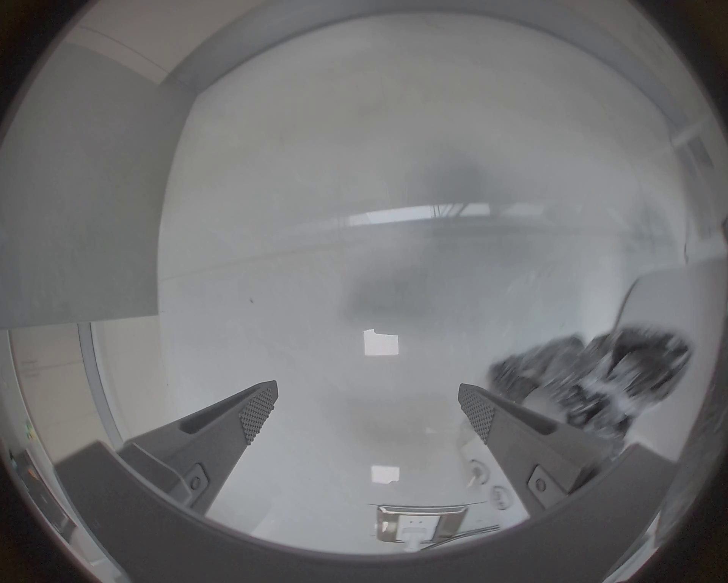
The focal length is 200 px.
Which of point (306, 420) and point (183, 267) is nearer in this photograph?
point (306, 420)

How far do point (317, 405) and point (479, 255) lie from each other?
19.9 cm

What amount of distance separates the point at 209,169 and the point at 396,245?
28.7 cm

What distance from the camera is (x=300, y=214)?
17.5 cm

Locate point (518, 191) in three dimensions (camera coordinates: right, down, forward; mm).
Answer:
(139, -89, 135)

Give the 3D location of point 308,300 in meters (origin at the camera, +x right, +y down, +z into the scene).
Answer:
(-0.049, 0.008, 0.173)

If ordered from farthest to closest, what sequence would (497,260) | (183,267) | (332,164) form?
(183,267) > (332,164) > (497,260)

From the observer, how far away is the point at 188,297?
0.212m

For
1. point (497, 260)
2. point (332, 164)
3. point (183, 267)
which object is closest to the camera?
point (497, 260)

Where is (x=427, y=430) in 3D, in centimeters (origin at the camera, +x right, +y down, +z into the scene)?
(5.8, 12.6, 15.0)

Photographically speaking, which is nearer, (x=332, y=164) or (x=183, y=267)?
(x=332, y=164)

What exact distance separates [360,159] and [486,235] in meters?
0.131

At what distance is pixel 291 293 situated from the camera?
6.96 inches

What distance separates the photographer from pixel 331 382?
16.9 centimetres

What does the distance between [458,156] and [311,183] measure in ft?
0.461

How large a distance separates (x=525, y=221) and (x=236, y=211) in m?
0.294

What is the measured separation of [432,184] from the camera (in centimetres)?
15.0

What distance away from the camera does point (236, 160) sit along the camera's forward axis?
19.5 centimetres

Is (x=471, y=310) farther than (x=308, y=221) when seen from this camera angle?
No

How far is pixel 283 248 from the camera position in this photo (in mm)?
178

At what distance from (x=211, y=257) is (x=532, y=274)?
1.097ft

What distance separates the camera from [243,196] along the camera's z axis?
190 mm

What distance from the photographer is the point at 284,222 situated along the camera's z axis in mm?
178
